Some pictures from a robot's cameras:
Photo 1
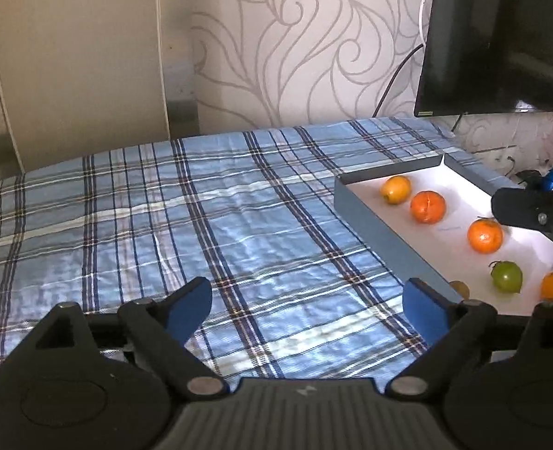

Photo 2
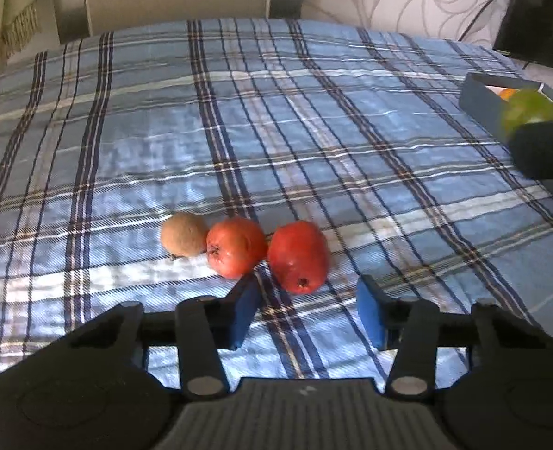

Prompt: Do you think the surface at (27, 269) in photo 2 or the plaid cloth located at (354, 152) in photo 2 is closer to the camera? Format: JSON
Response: {"result": "surface at (27, 269) in photo 2"}

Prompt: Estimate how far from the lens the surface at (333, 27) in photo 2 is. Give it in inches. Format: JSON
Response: {"result_in": 16.0}

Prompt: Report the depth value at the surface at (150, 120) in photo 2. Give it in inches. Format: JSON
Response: {"result_in": 10.7}

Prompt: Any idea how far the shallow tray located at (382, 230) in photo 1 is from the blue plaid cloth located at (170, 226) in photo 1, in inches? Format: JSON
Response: {"result_in": 8.4}

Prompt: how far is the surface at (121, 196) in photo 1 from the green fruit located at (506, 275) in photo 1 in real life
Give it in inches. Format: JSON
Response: {"result_in": 16.6}

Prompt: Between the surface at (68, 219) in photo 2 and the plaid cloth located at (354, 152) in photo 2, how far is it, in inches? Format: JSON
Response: {"result_in": 8.4}

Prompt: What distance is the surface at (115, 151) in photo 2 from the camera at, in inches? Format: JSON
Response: {"result_in": 9.6}

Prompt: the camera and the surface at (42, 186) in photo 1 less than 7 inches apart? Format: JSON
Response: {"result": false}

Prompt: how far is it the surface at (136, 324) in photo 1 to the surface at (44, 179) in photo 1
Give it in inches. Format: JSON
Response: {"result_in": 15.9}

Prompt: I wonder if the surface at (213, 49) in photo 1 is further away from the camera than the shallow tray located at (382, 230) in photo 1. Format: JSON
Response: {"result": true}

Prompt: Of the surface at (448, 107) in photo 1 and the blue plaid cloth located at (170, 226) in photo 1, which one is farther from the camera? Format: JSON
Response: {"result": "surface at (448, 107) in photo 1"}

